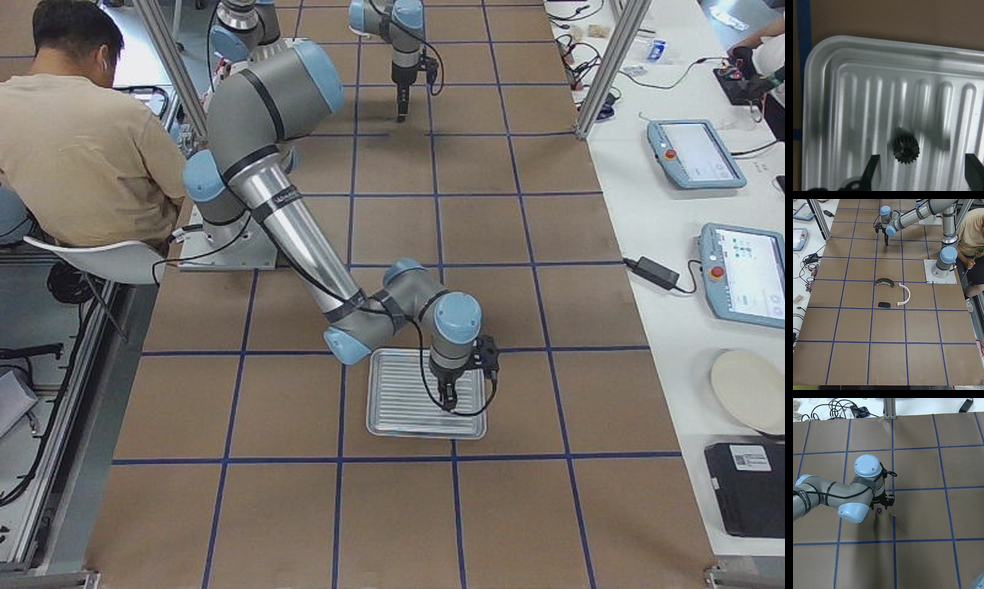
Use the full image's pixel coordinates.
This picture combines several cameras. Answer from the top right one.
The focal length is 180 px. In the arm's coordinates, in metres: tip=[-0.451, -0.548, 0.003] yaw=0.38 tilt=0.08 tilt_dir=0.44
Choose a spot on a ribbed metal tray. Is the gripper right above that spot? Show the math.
Ribbed metal tray: at (840, 99)
Going straight down, the gripper lands at: (921, 161)
Gap right in the picture ≈ -0.067 m
Gap up in the picture ≈ 0.058 m
Picture right, in the arm's axes = (cos(yaw), sin(yaw)) = (cos(0.38), sin(0.38)) = (0.929, 0.371)
Picture up, in the arm's axes = (-sin(yaw), cos(yaw)) = (-0.371, 0.929)
Move = gap right × picture right + gap up × picture up = -0.067 × (0.929, 0.371) + 0.058 × (-0.371, 0.929) = (-0.084, 0.029) m
Target = tip + move = (-0.451, -0.548) + (-0.084, 0.029) = (-0.535, -0.519) m
Length of the move = √((-0.084)² + 0.029²) = 0.089 m
Lined up (within 0.02 m)? 0.089 ≥ 0.02, so no
